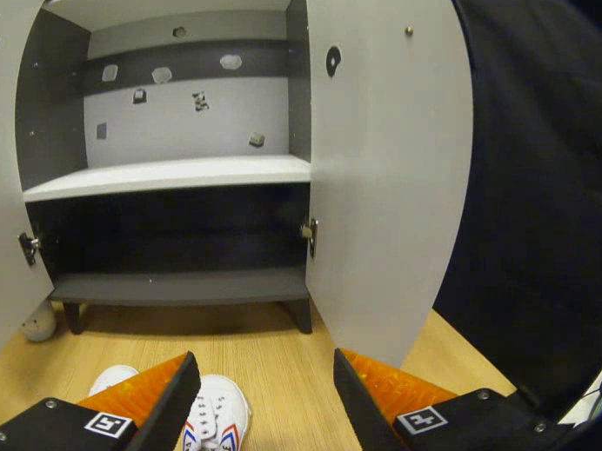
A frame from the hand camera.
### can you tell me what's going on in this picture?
a gripper with orange pads is in front of an open cabinet with white doors, with a pair of white sneakers on the wooden floor below.

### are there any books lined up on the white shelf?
no, there aren't any.

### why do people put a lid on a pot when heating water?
it keeps the heat in so the water boils faster.

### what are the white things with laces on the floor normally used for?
they're worn on your feet for walking around.

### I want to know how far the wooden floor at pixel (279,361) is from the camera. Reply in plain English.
That's 39.8 centimeters.

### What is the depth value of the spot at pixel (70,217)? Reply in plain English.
That's 41.6 centimeters.

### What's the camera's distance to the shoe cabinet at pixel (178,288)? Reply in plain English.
I'd estimate 39.8 centimeters.

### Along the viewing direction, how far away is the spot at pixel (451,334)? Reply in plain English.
That's 46.3 centimeters.

